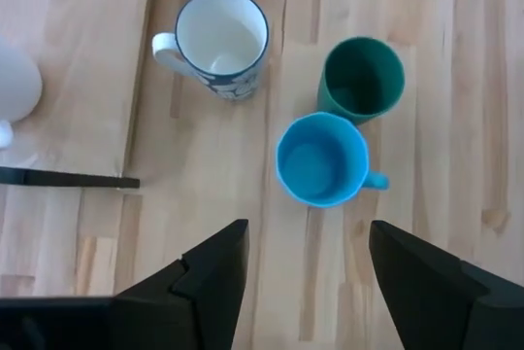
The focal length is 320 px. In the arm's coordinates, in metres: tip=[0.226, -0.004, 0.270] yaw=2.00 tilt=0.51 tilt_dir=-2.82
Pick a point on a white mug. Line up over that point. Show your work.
White mug: pixel (4, 73)
Going straight down, the gripper lands at: (278, 230)
Offset right in the picture ≈ -0.248 m
Offset up in the picture ≈ 0.136 m
Picture right, in the arm's axes = (cos(yaw), sin(yaw)) = (cos(2.00), sin(2.00)) = (-0.416, 0.909)
Picture up, in the arm's axes = (-sin(yaw), cos(yaw)) = (-0.909, -0.416)
Move = offset right × picture right + offset up × picture up = -0.248 × (-0.416, 0.909) + 0.136 × (-0.909, -0.416) = (-0.020, -0.282) m
Target = tip + move = (0.226, -0.004) + (-0.020, -0.282) = (0.206, -0.286) m
Distance to move = √((-0.020)² + (-0.282)²) = 0.283 m
Lined up before moving (within 0.02 m)? 0.283 ≥ 0.02, so no
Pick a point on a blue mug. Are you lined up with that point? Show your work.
Blue mug: pixel (321, 152)
Going straight down, the gripper lands at: (278, 230)
Offset right in the picture ≈ 0.052 m
Offset up in the picture ≈ 0.093 m
Picture right, in the arm's axes = (cos(yaw), sin(yaw)) = (cos(2.00), sin(2.00)) = (-0.416, 0.909)
Picture up, in the arm's axes = (-sin(yaw), cos(yaw)) = (-0.909, -0.416)
Move = offset right × picture right + offset up × picture up = 0.052 × (-0.416, 0.909) + 0.093 × (-0.909, -0.416) = (-0.106, 0.009) m
Target = tip + move = (0.226, -0.004) + (-0.106, 0.009) = (0.120, 0.005) m
Distance to move = √((-0.106)² + 0.009²) = 0.106 m
Lined up (within 0.02 m)? 0.106 ≥ 0.02, so no
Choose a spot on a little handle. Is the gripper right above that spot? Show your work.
Little handle: pixel (164, 40)
Going straight down, the gripper lands at: (278, 230)
Offset right in the picture ≈ -0.110 m
Offset up in the picture ≈ 0.173 m
Picture right, in the arm's axes = (cos(yaw), sin(yaw)) = (cos(2.00), sin(2.00)) = (-0.416, 0.909)
Picture up, in the arm's axes = (-sin(yaw), cos(yaw)) = (-0.909, -0.416)
Move = offset right × picture right + offset up × picture up = -0.110 × (-0.416, 0.909) + 0.173 × (-0.909, -0.416) = (-0.111, -0.172) m
Target = tip + move = (0.226, -0.004) + (-0.111, -0.172) = (0.115, -0.176) m
Distance to move = √((-0.111)² + (-0.172)²) = 0.205 m
Lined up (within 0.02 m)? 0.205 ≥ 0.02, so no
